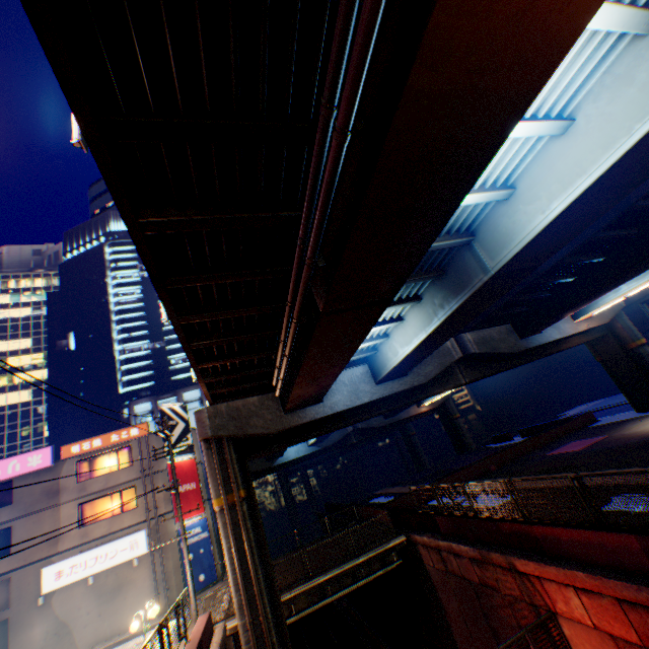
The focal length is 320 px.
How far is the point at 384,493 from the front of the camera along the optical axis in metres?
35.0

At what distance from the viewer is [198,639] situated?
11.1 metres

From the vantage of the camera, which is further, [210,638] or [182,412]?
[182,412]

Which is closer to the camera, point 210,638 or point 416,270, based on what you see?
point 416,270

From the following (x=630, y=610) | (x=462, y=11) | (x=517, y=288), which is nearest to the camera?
(x=462, y=11)

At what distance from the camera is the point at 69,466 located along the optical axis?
23.9 meters

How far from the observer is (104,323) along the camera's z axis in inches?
2260

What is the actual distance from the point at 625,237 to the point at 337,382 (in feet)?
50.3

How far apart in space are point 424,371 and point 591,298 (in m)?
10.1

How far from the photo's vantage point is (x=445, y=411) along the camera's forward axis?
158 ft

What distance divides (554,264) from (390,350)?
871 centimetres

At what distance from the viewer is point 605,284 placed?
54.5 ft

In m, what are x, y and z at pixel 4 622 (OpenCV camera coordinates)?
(-22.46, 20.89, 22.78)

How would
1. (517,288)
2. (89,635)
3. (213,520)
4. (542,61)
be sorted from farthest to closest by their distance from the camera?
(213,520)
(89,635)
(517,288)
(542,61)

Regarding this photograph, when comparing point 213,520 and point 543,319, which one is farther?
point 213,520

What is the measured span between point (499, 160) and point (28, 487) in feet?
109

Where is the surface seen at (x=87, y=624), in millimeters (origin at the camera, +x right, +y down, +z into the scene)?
(-14879, 18829, 20391)

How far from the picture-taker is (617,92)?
6.03 metres

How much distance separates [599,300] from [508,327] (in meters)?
6.17

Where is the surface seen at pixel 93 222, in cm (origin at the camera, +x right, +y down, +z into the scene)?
(-4732, -2090, 6656)

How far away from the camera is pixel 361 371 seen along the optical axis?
18.7 m

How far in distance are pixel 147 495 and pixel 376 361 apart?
19.9 meters

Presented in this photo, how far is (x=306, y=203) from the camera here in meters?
5.96
